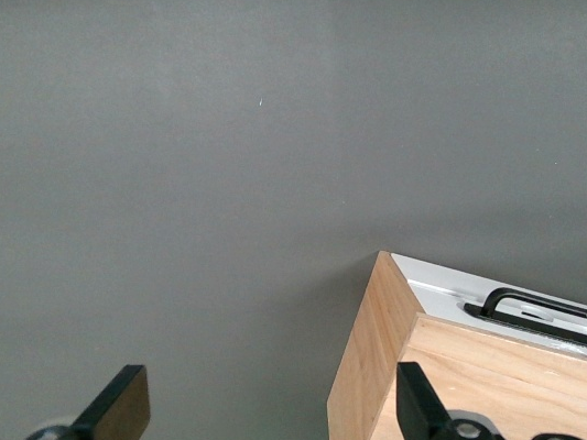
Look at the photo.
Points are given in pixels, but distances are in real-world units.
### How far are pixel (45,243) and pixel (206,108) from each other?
30 cm.

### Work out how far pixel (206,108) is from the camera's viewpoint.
55 cm.

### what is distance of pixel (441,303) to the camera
44 cm.

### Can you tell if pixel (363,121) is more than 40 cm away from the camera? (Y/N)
Y.

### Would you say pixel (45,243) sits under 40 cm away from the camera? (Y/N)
N.

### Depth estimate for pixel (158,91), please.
55 cm.

